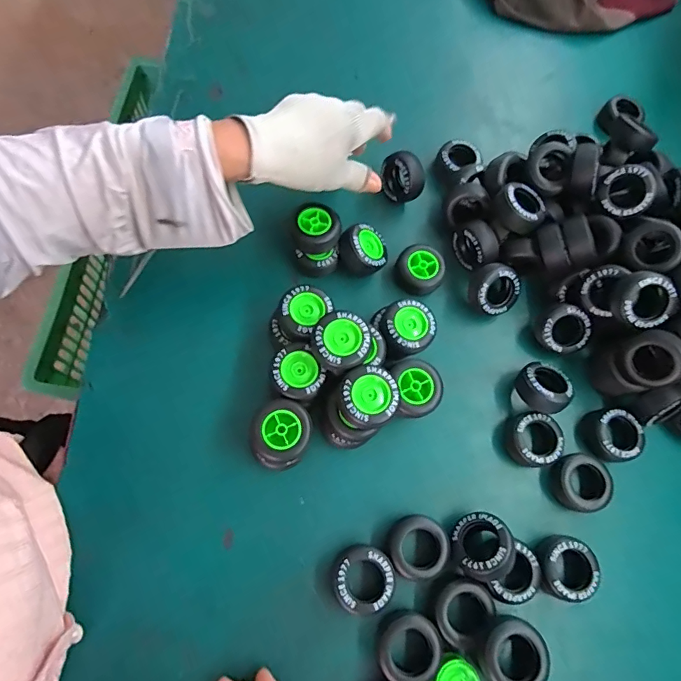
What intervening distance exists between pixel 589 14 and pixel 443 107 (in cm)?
22.5

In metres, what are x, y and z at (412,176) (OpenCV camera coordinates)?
(0.073, -0.165, 0.459)

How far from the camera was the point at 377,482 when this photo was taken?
1.298 ft

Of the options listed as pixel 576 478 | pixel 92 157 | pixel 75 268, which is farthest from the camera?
pixel 75 268

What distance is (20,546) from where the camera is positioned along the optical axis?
23.0 centimetres

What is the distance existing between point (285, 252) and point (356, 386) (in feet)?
0.500

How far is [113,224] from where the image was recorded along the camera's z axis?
322 millimetres

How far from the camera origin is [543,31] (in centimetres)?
58.5

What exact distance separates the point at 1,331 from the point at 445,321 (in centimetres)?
106.3

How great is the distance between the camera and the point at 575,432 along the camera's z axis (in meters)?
0.444

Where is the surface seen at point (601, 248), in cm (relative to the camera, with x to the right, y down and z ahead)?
(24.9, -8.8, 43.5)

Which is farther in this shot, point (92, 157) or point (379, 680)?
point (379, 680)

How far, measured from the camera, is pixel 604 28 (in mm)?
593

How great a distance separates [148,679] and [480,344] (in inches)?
15.36

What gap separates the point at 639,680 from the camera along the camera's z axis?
1.276 ft

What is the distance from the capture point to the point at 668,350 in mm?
384

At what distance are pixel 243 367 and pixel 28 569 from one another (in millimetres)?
224

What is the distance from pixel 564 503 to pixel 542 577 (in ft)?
0.222

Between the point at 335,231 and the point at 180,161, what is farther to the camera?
the point at 335,231

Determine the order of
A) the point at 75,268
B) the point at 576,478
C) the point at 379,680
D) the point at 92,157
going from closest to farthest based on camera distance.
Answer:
the point at 92,157, the point at 379,680, the point at 576,478, the point at 75,268

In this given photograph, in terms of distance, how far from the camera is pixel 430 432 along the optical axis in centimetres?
41.2

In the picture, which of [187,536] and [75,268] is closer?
[187,536]

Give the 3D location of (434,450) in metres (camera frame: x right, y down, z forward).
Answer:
(0.084, 0.098, 0.406)
